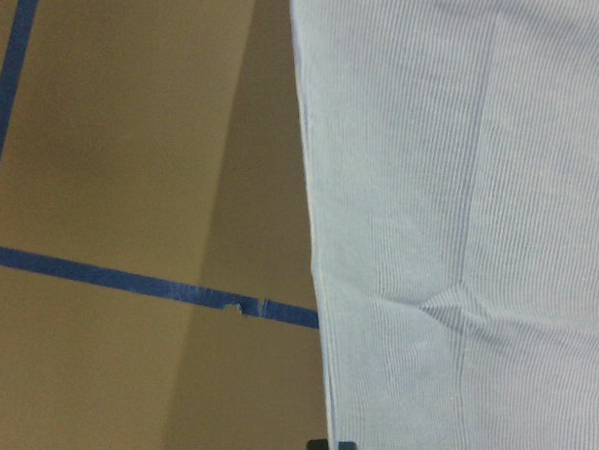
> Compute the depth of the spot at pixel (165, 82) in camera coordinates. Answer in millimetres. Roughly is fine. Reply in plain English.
248mm, roughly.
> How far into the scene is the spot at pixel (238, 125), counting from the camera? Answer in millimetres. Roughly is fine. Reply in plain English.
That's 251mm.
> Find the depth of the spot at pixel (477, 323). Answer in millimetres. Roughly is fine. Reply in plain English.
Roughly 246mm.
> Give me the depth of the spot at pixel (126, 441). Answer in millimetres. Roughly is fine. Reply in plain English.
248mm.
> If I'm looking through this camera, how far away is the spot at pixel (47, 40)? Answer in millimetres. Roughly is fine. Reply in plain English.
242mm from the camera.
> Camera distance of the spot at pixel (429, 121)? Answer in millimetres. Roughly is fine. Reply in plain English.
247mm from the camera.
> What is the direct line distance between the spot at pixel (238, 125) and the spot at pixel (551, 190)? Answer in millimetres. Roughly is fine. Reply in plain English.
Looks like 179mm.
